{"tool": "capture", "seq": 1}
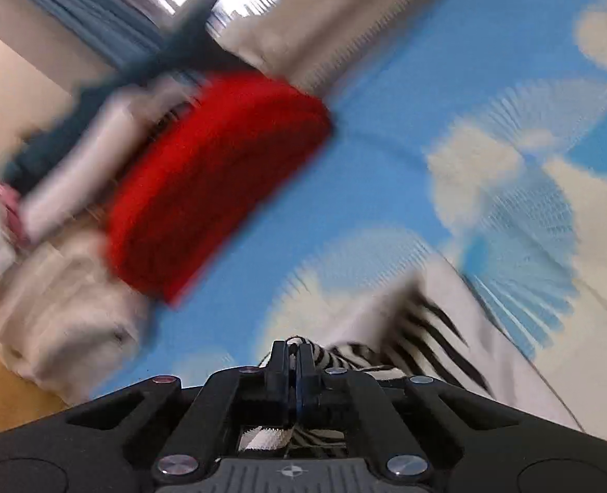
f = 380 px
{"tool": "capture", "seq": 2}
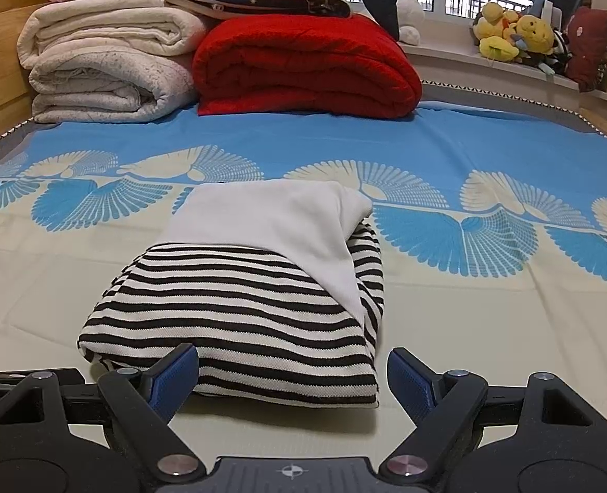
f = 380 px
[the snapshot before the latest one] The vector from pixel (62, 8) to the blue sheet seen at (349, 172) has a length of 1.798m.
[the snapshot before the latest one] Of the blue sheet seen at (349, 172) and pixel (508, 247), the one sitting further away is the blue sheet seen at (349, 172).
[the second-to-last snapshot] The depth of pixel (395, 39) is 0.922m.
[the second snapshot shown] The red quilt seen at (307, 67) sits 0.886m from the camera.
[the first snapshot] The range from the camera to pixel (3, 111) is 1.114m.
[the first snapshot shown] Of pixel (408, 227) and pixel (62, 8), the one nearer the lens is pixel (408, 227).
